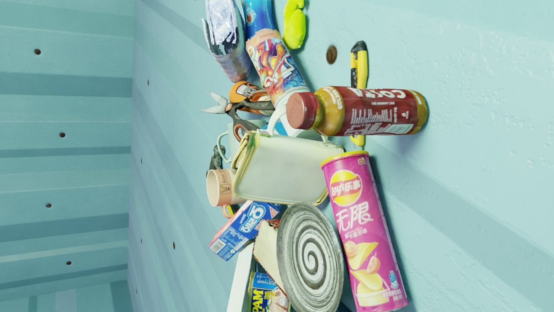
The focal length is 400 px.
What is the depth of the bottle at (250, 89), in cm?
84.8
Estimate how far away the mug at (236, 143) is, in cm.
85.5
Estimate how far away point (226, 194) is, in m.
0.867
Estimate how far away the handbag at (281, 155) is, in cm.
62.1
